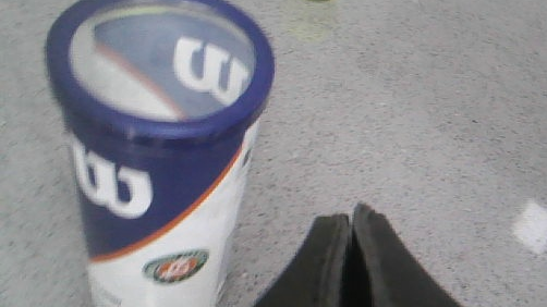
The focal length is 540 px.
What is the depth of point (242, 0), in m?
0.513
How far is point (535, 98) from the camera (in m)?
0.545
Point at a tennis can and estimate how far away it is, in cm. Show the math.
Pixel: (158, 172)
Edges: (75, 182), (252, 147)
Apparent span = √((252 - 75)² + (182 - 147)²) = 180 px
Actual span ≈ 6.5 cm
Distance from the camera = focal length × actual span / apparent span = 540 × 6.5 / 180 = 19.5 cm
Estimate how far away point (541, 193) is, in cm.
47.1
